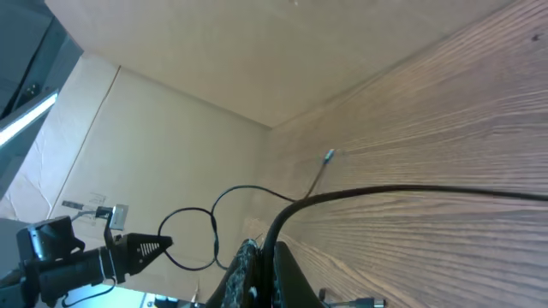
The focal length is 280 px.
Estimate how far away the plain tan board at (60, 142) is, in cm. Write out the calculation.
True size ~ 14.9 cm
Edges: (40, 131), (78, 152)
Size in pixels = sqrt((78 - 40)**2 + (152 - 131)**2) = 43 px
Distance from the camera = focal length * true size / size in pixels = 280 * 14.9 / 43 = 97.0 cm
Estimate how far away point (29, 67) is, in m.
2.998
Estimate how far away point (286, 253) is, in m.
0.081
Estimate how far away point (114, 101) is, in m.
1.097
